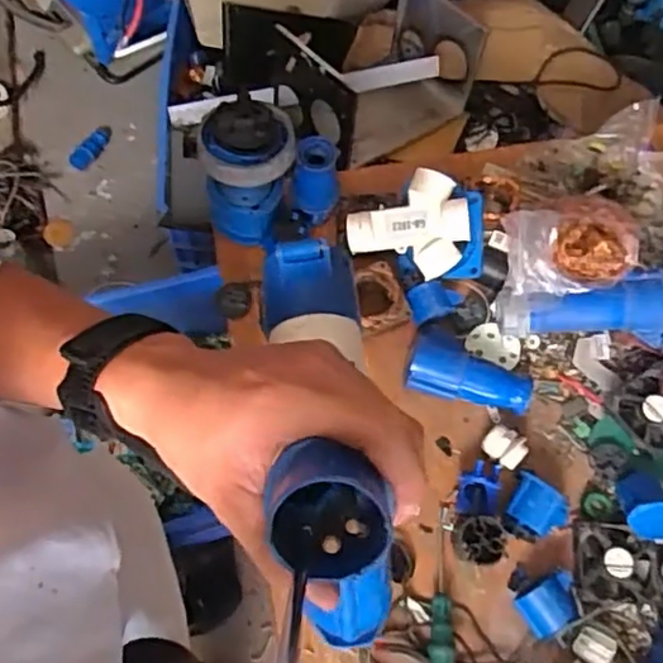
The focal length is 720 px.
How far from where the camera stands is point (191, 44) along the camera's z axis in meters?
1.594

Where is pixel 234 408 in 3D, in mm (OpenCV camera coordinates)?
(-38, 30, 282)

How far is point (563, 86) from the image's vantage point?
1.388 m

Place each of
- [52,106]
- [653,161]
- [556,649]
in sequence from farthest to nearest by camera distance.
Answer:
1. [52,106]
2. [653,161]
3. [556,649]

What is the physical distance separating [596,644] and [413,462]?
0.615 meters

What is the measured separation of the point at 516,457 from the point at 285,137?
0.452 metres

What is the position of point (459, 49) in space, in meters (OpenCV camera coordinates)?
(0.233, -0.510, 1.287)

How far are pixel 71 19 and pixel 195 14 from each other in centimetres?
51.8

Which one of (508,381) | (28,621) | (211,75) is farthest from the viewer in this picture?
(211,75)

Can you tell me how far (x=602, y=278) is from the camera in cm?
84.2

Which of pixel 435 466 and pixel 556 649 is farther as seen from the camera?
pixel 435 466

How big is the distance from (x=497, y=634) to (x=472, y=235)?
1.479ft

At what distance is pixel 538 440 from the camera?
0.866 m

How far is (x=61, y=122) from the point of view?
1787 mm

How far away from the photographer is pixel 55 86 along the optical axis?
181.8 centimetres

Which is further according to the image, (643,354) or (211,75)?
(211,75)

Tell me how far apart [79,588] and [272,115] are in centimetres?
58.4

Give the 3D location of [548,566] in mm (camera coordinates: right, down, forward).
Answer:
(244, 264, 825)

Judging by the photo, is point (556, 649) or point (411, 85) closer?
point (556, 649)

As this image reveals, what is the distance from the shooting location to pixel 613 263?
0.848 m

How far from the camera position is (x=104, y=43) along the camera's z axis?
172.2cm

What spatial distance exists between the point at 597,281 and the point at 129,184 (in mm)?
1279

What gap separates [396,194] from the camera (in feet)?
3.053
